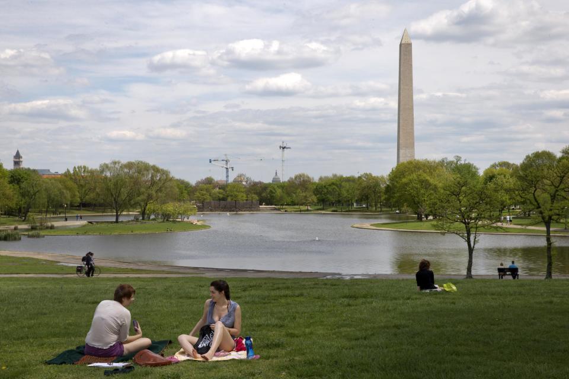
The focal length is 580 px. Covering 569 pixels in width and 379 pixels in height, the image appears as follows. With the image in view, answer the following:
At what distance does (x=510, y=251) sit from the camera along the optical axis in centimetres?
4750

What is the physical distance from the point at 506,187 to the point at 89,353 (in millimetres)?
25748

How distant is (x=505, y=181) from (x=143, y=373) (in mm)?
32169

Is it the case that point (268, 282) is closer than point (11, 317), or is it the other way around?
point (11, 317)

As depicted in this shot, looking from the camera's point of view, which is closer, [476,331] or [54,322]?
[476,331]

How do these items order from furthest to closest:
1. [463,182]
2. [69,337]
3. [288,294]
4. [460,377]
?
[463,182] > [288,294] > [69,337] > [460,377]

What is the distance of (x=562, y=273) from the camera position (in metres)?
31.8

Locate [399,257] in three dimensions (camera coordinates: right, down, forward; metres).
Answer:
(8.69, 5.16, 44.00)

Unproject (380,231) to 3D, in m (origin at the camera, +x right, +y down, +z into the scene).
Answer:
(13.02, 5.65, 78.94)

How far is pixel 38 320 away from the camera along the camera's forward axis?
1256cm

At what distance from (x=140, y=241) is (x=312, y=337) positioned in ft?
183

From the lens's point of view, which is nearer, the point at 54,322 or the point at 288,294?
the point at 54,322

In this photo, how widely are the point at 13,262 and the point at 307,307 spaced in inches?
1085

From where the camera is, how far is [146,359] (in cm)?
848

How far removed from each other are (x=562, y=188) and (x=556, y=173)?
79 centimetres

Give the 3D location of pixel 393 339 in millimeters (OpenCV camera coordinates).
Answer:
(1788, 2461, 9602)

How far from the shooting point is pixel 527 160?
29.4 metres

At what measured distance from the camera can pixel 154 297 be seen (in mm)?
16250

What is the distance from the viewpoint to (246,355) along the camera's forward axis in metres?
8.96

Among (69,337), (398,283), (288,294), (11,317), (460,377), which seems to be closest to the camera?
(460,377)

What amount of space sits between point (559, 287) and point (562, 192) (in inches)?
553

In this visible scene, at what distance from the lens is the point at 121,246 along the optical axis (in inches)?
2255

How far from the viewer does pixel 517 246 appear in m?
53.0
